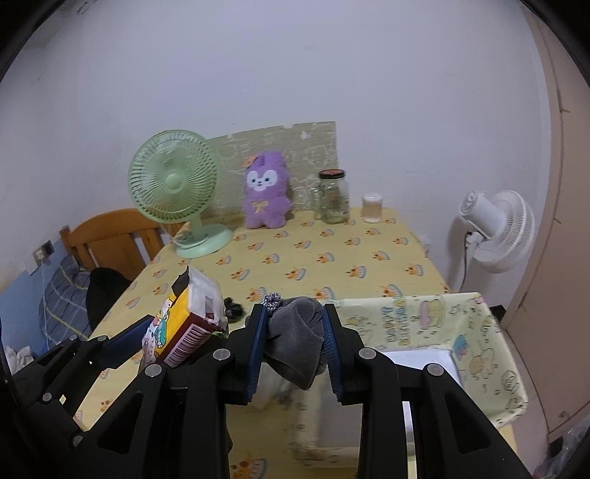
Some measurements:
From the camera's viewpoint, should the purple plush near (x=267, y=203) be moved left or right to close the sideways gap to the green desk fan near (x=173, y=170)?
Left
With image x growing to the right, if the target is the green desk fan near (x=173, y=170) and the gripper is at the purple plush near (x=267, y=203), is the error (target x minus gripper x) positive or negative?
Negative
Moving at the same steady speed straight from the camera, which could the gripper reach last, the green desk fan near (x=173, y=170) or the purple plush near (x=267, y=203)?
The purple plush
